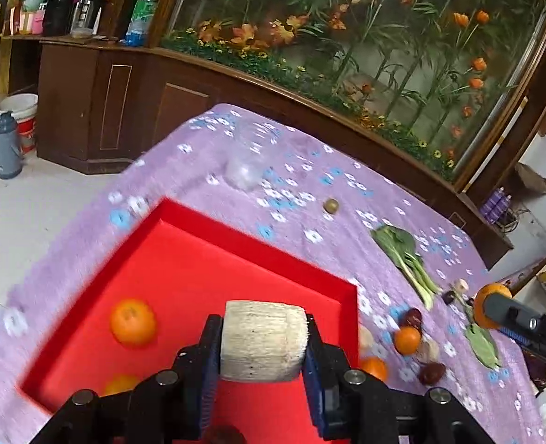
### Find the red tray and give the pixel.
x=262, y=255

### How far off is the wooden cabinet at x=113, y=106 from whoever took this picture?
1.201 m

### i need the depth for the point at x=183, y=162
0.390 m

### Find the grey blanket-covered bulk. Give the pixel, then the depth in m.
I don't see any grey blanket-covered bulk in this image.

